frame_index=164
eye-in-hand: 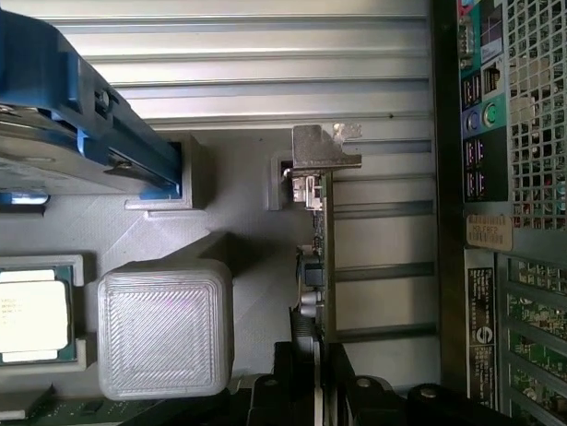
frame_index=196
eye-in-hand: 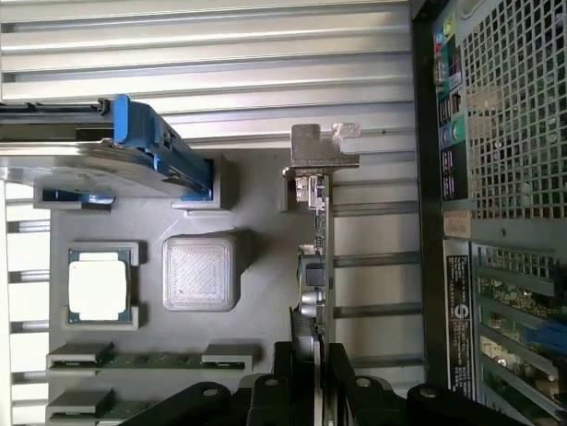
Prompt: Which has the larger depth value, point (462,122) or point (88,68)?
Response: point (88,68)

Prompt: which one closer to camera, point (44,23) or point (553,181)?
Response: point (553,181)

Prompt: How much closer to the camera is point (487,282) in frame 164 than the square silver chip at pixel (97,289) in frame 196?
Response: 0.040 m

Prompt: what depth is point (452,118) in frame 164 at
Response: 0.215 m

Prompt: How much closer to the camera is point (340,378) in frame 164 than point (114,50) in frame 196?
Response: 0.177 m

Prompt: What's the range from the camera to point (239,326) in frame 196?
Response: 0.274 m

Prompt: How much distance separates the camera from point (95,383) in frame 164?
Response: 0.209 m

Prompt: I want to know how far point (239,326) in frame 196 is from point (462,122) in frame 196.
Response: 0.210 m

